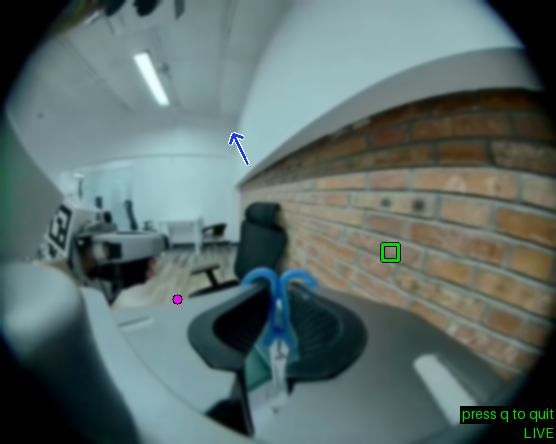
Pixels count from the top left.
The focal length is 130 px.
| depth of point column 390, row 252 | 0.268 m. |
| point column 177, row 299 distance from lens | 1.275 m. |
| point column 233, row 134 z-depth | 2.636 m. |
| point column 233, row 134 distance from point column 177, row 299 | 3.277 m. |
